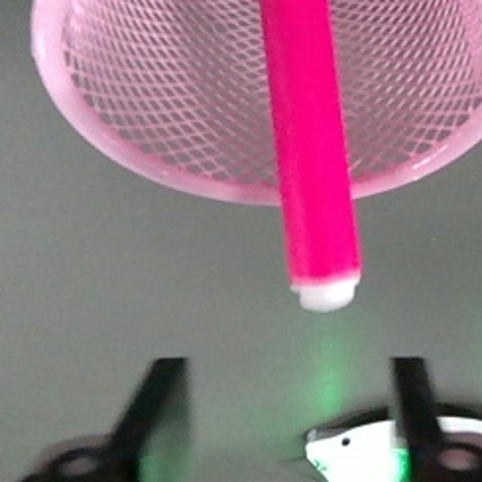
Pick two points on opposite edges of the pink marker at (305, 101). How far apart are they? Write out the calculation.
True span ≈ 1.5 cm
Endpoints: (269, 105), (342, 97)
Apparent span = √((342 - 269)² + (105 - 97)²) = 73 px
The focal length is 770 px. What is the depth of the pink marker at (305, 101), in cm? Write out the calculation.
Depth = focal length · true span / apparent span = 770 · 1.5 / 73 = 15.8 cm
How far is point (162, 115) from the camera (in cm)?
17.1
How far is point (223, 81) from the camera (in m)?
0.188
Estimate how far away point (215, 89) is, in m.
0.186
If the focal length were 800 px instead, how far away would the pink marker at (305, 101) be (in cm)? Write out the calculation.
Depth = focal length · true span / apparent span = 800 · 1.5 / 73 = 16.4 cm
